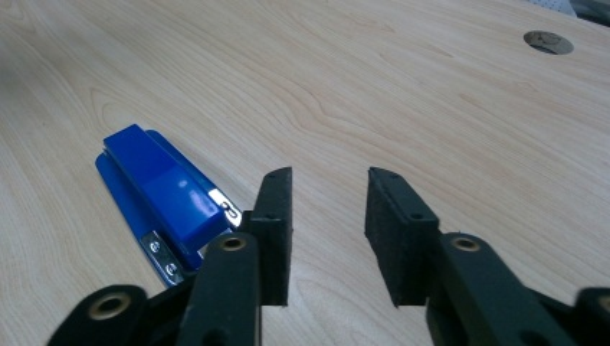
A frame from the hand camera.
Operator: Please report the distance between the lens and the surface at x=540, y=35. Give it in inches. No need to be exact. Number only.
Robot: 14
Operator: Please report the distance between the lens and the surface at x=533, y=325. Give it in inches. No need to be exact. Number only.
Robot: 2
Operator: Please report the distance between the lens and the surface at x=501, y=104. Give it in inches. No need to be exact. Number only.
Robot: 11
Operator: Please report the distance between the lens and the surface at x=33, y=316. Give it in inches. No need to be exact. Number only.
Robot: 6
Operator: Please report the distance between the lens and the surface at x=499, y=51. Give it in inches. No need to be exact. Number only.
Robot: 13
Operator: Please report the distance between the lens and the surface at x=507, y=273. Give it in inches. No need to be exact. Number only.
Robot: 2
